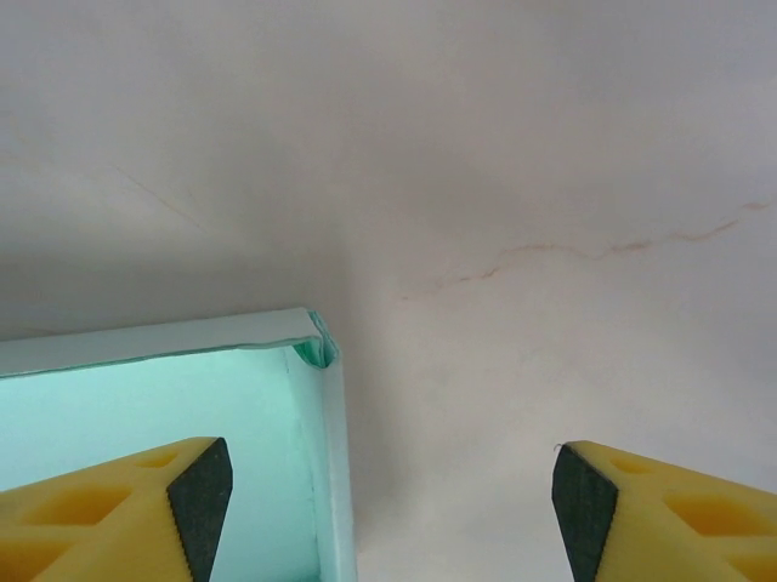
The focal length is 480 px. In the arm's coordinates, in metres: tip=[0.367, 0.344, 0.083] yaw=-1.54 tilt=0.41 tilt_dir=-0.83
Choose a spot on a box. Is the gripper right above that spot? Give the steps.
Box: at (146, 400)
Spot straight below the gripper: (332, 360)
Offset right in the picture: about -0.054 m
Offset up in the picture: about -0.007 m
Picture right, in the arm's axes = (cos(yaw), sin(yaw)) = (cos(-1.54), sin(-1.54)) = (0.031, -1.000)
Picture up, in the arm's axes = (-sin(yaw), cos(yaw)) = (1.000, 0.031)
Move = offset right * picture right + offset up * picture up = -0.054 * (0.031, -1.000) + (-0.007) * (1.000, 0.031) = (-0.009, 0.054) m
New position = tip + move = (0.367, 0.344) + (-0.009, 0.054) = (0.358, 0.398) m
Length of the move = sqrt((-0.009)^2 + 0.054^2) = 0.055 m
Lined up (within 0.02 m)? 0.055 >= 0.02, so no
